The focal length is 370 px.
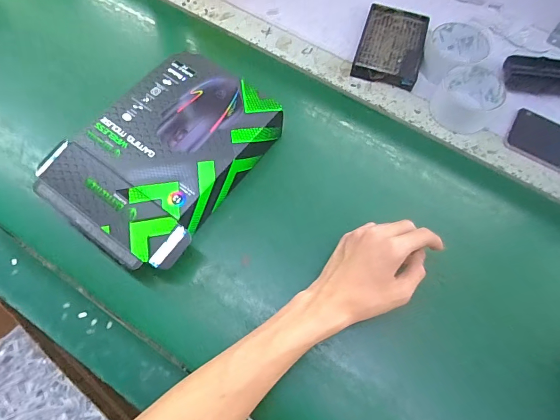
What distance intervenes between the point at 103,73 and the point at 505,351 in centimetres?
61.8

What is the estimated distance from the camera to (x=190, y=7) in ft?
1.900

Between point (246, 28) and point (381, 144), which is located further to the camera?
point (246, 28)

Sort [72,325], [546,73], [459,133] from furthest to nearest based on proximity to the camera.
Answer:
[546,73]
[459,133]
[72,325]

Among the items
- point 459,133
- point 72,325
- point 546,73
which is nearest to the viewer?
point 72,325

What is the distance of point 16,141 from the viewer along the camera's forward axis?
47.3 centimetres

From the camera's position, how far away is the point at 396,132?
487 millimetres

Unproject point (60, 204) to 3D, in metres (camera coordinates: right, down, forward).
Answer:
(-0.231, -0.006, 0.392)

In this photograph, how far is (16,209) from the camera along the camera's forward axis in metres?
0.434

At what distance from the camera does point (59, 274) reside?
1.325 ft

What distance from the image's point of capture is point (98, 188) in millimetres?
394

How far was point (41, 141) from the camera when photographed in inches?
18.70

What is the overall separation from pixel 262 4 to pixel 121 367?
21.31 inches

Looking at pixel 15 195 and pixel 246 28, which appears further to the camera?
pixel 246 28

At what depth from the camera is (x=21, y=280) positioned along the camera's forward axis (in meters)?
0.398

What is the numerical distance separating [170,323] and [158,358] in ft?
0.115

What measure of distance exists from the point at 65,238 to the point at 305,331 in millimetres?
290

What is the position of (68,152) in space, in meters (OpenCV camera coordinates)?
(-0.232, -0.063, 0.408)

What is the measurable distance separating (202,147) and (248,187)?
0.251ft

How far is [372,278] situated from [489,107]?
0.310m

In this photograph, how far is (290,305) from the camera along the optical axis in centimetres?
35.5

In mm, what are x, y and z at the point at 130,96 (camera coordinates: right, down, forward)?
(-174, -132, 433)

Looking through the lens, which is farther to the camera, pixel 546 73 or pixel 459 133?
pixel 546 73
